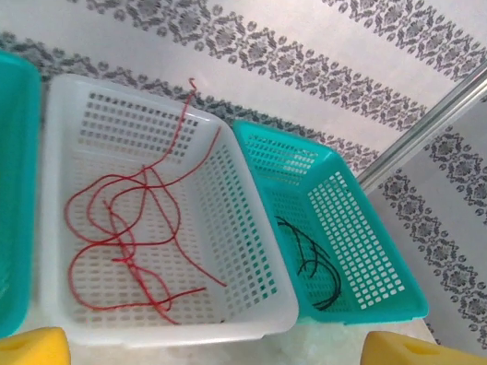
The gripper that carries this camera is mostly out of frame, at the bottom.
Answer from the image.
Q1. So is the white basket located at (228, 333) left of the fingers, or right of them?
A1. Right

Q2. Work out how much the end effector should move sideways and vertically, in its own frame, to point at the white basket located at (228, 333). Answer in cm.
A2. Right 1.2 cm, down 17.3 cm

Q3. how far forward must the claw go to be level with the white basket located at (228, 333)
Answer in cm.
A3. 18.5 cm

